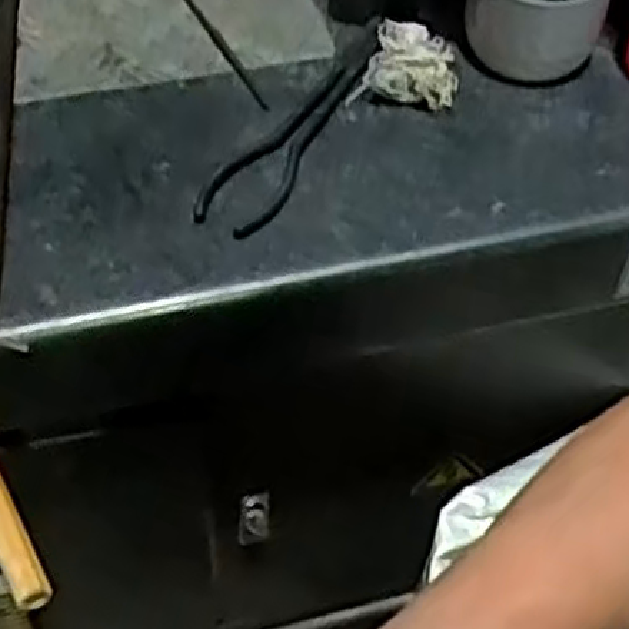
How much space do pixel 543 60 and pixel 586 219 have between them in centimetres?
16.3

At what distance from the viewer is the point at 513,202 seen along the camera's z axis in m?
0.737

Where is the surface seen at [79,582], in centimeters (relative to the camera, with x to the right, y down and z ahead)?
(-21.5, 24.5, 98.9)

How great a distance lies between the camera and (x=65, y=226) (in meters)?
0.705

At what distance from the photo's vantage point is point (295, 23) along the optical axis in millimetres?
872

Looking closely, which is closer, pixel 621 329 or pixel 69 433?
pixel 69 433

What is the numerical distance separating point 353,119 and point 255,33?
134 mm

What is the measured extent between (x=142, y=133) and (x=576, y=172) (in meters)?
0.309

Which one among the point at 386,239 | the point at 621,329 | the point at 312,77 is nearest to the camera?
the point at 386,239

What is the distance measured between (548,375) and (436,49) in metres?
0.357

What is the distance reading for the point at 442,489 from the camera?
1.059 metres

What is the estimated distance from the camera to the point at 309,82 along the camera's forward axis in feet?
2.679

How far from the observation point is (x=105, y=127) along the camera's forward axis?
776 millimetres

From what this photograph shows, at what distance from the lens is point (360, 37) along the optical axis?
83.9 cm

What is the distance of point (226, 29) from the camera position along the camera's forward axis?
2.798ft

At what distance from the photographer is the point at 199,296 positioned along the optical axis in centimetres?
66.3

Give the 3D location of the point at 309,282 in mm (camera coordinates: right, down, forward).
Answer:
(-3, -20, 682)

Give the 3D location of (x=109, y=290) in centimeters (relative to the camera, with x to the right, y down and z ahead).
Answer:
(-12.8, -1.5, 67.1)

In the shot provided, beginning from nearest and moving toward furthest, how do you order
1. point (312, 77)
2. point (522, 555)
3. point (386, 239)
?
point (522, 555) → point (386, 239) → point (312, 77)

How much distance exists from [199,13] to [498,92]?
25.3 centimetres

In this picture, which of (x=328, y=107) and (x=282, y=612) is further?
(x=282, y=612)

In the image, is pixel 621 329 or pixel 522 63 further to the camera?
pixel 621 329

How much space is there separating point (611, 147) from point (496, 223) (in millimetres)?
117
